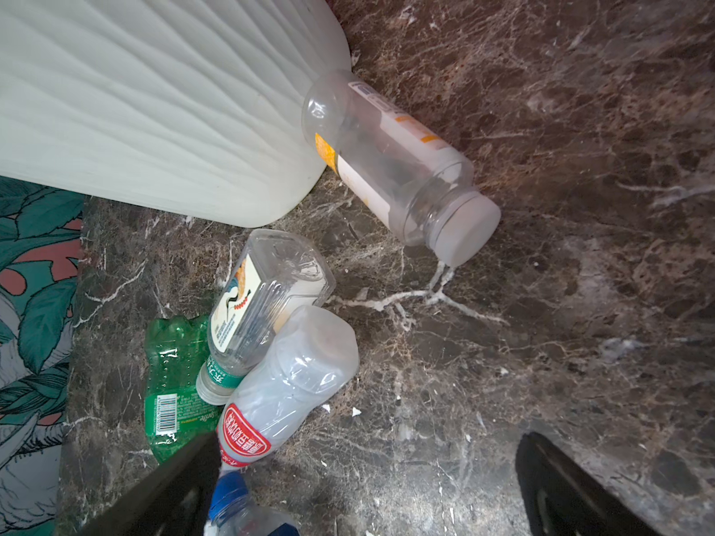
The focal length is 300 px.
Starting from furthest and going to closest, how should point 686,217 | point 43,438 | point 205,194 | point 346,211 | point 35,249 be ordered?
point 35,249
point 43,438
point 346,211
point 205,194
point 686,217

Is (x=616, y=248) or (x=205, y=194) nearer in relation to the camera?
(x=616, y=248)

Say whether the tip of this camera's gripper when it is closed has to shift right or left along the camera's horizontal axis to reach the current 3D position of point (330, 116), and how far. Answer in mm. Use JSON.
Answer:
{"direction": "left", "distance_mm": 19}

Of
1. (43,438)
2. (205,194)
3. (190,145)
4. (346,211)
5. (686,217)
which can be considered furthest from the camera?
(43,438)

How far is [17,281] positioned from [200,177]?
0.64m

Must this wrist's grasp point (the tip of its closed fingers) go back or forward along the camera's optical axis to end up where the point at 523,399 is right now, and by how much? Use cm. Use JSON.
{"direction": "forward", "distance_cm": 7.4}

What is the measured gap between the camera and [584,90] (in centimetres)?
17.1

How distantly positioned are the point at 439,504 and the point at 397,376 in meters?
0.08

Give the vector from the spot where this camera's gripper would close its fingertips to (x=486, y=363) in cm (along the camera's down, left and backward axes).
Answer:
(0.1, -7.7, -8.7)

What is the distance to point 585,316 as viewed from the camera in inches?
6.15

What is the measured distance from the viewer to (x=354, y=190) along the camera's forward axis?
0.645 feet

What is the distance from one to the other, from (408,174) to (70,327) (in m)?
0.77

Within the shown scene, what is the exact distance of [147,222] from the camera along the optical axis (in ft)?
1.50

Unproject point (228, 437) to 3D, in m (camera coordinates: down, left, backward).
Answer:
(0.116, 0.094, -0.219)

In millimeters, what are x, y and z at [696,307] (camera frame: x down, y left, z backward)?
(17, -157, -134)

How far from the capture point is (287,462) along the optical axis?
0.835 ft

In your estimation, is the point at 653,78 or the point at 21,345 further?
the point at 21,345

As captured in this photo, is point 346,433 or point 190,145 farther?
point 346,433

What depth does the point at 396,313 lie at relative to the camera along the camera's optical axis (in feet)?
0.71

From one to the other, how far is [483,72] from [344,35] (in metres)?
0.14

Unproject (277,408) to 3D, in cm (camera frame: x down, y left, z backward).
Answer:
(8.6, 5.2, -19.6)

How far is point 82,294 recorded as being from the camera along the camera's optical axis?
0.57 meters

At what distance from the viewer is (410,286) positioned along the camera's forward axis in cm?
21.4

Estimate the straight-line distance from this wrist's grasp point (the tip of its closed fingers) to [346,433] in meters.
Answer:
0.15

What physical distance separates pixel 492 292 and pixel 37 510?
83.9cm

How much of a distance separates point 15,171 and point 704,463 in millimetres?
363

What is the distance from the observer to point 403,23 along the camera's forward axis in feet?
0.81
